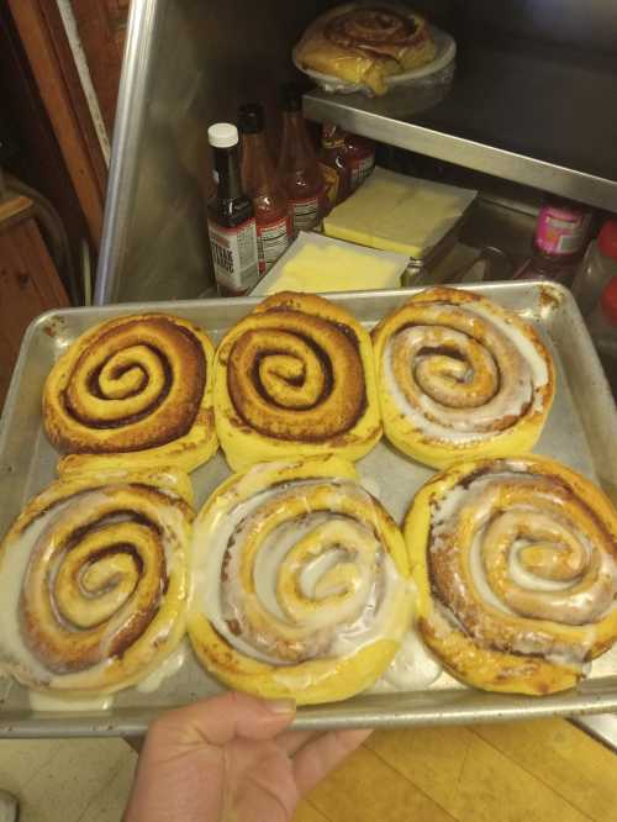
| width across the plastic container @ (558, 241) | 4.8 centimetres |
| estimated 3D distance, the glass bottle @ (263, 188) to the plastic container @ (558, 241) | 29.2 centimetres |
